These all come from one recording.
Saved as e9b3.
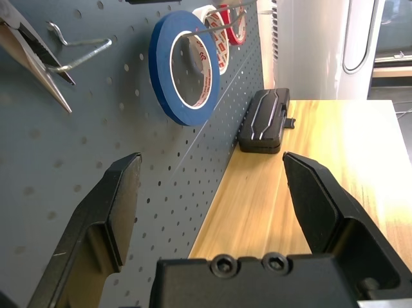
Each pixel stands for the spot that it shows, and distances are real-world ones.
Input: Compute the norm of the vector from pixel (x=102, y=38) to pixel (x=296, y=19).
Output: Approx. 86.0 centimeters.
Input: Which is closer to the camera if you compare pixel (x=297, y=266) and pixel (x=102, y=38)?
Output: Pixel (x=297, y=266).
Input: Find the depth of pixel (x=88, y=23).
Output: Approx. 17.7 centimeters.
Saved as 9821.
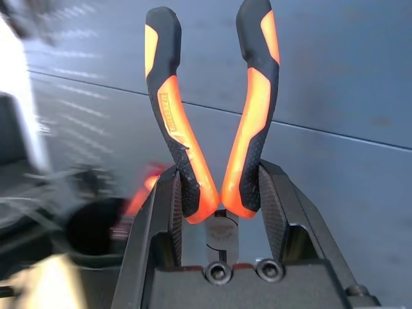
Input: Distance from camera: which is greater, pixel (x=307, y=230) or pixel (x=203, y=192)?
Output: Pixel (x=203, y=192).
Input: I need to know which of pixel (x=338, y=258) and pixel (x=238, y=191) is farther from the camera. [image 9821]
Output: Pixel (x=238, y=191).
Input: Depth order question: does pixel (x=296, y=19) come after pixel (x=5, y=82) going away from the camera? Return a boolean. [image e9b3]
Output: True
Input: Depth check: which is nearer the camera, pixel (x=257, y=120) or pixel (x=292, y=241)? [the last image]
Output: Pixel (x=292, y=241).
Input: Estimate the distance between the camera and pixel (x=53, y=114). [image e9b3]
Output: Approx. 15.8 centimeters.
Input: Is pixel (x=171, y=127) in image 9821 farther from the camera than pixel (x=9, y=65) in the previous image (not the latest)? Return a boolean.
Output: False
